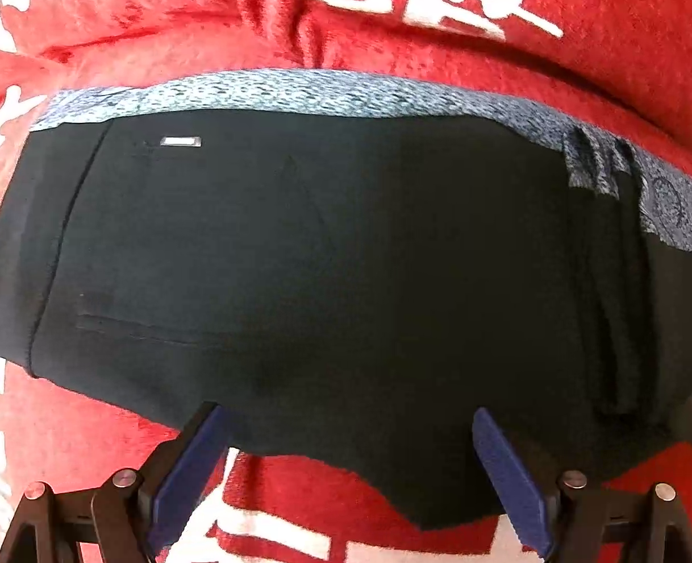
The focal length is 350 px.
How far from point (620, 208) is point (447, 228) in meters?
0.088

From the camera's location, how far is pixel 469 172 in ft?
0.496

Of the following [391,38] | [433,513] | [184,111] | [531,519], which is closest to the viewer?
[531,519]

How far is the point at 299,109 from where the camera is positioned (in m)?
0.166

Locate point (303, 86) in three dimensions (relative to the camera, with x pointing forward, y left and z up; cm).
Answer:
(16.2, 2.2, 10.2)

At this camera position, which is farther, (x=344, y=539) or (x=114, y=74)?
(x=114, y=74)

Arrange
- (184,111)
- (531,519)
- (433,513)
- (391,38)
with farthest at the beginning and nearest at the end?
(391,38)
(184,111)
(433,513)
(531,519)

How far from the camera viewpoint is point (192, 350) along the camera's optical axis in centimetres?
13.8

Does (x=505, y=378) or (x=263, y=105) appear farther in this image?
(x=263, y=105)

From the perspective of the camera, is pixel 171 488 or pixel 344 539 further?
pixel 344 539

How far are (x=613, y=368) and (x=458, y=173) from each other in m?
0.111

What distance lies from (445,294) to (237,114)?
0.448 ft

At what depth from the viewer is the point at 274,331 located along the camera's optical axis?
5.51 inches

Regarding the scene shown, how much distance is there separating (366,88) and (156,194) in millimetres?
117

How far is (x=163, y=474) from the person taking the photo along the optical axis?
0.225 ft

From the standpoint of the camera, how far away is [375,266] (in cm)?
14.7

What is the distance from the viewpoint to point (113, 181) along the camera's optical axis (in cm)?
15.1

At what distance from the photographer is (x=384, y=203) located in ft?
0.504

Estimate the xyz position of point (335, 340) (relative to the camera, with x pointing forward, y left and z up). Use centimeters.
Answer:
(13.9, 0.4, -2.4)

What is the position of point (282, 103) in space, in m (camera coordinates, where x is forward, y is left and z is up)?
(0.165, 0.033, 0.093)

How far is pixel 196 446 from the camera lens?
0.084 m

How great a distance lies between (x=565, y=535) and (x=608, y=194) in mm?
149

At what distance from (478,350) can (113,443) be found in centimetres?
18.3
